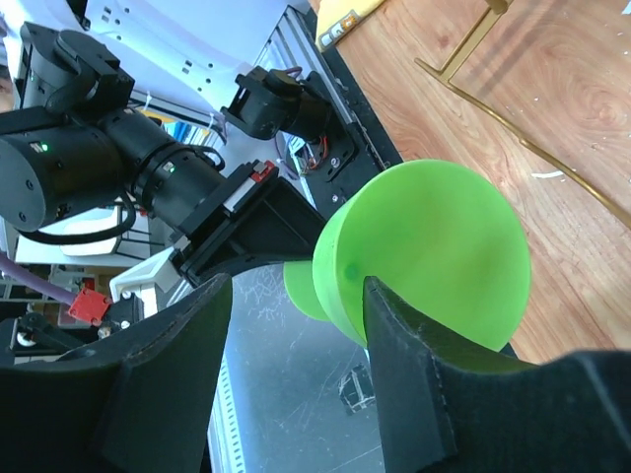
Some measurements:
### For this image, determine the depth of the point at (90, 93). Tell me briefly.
10.5 in.

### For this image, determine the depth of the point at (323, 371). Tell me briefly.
19.9 in.

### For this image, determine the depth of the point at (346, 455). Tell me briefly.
17.9 in.

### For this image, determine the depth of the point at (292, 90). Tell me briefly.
19.4 in.

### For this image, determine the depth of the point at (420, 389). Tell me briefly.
2.8 in.

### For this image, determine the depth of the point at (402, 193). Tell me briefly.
6.4 in.

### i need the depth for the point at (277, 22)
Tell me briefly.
It's 30.0 in away.

